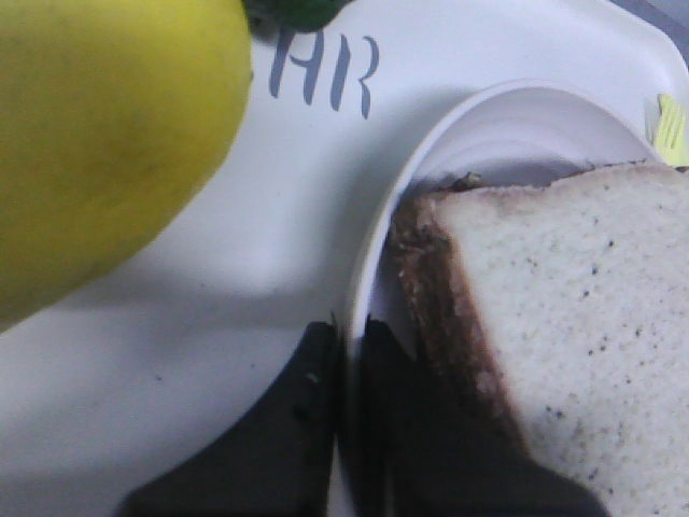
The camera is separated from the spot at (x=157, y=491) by 59 mm.
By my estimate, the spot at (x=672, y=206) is 149 mm from the camera.
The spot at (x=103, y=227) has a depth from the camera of 85 mm.
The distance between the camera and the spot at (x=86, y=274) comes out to 96 mm.
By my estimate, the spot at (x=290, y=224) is 158 mm from the camera.
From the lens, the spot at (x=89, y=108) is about 76 mm away.
